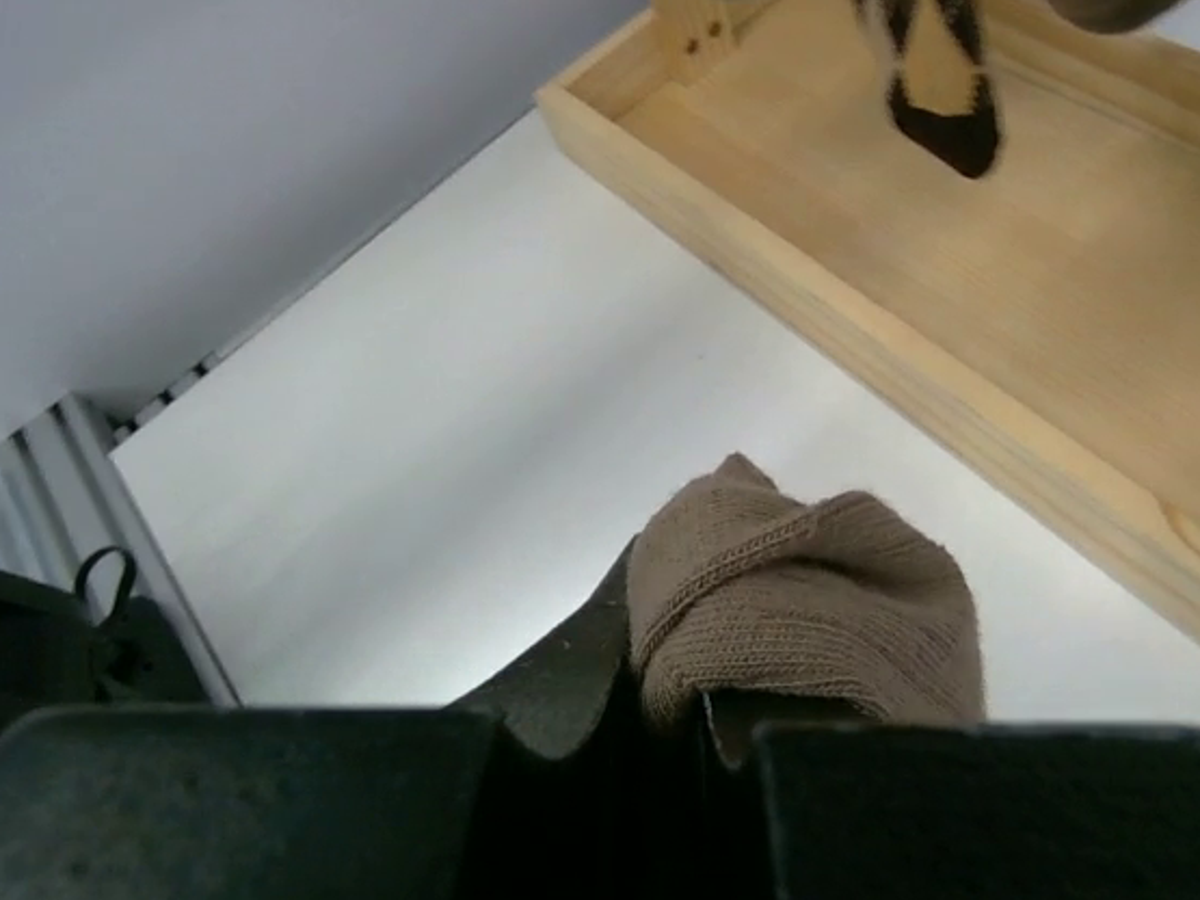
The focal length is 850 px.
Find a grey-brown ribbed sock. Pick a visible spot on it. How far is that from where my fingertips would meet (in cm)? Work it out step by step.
Where the fingertips would meet: at (664, 551), depth ≈ 14.9 cm
Grey-brown ribbed sock: at (760, 591), depth ≈ 8.9 cm
Ahead = object depth - fingertip depth = 8.9 - 14.9 = -6.0 cm
Right of the fingertips ≈ 1.2 cm
Down from the fingertips ≈ -0.4 cm
Total distance = sqrt(ahead^2 + right^2 + down^2) = sqrt((-6.0)^2 + 1.2^2 + (-0.4)^2) = 6.1 cm
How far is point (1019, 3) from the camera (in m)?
0.48
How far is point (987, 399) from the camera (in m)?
0.36
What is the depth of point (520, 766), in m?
0.04
